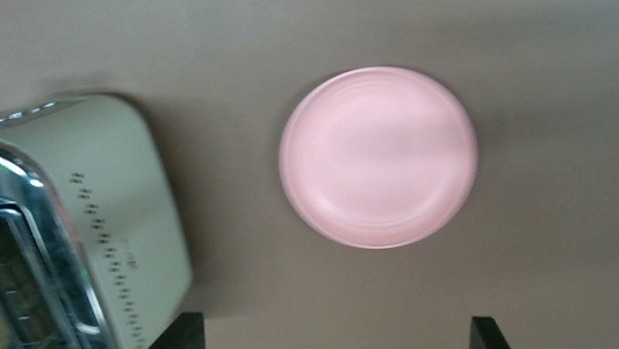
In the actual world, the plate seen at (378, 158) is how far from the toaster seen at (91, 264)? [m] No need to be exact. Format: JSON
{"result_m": 0.28}
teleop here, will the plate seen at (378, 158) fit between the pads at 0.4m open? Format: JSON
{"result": true}
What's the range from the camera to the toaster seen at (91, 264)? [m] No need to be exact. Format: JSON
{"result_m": 0.34}
